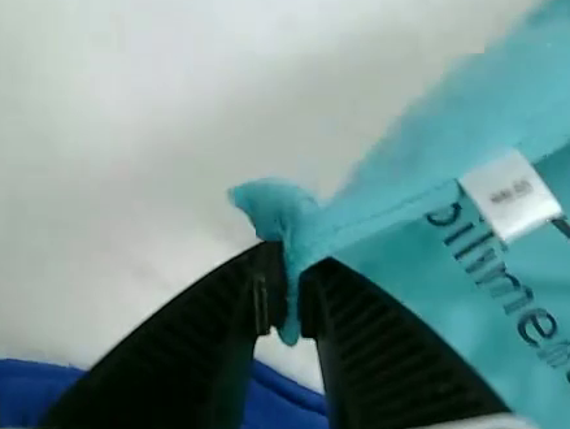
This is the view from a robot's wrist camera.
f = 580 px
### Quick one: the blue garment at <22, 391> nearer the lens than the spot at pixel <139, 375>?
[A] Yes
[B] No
[B]

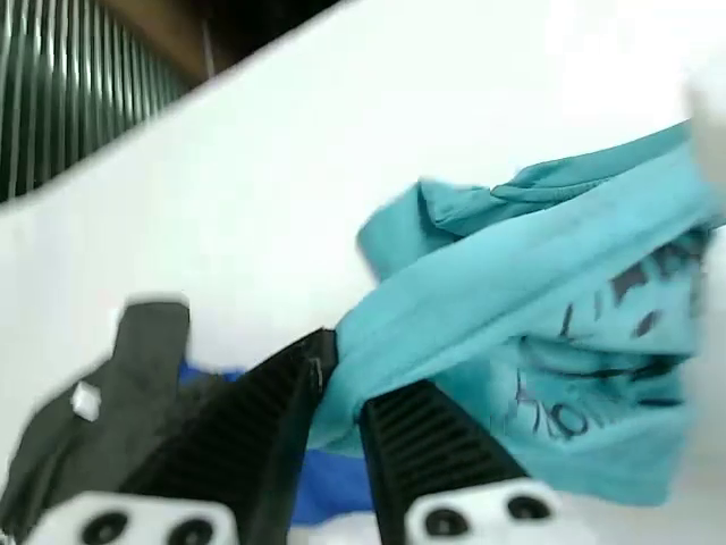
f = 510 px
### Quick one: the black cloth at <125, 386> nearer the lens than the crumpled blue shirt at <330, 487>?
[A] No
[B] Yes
[A]

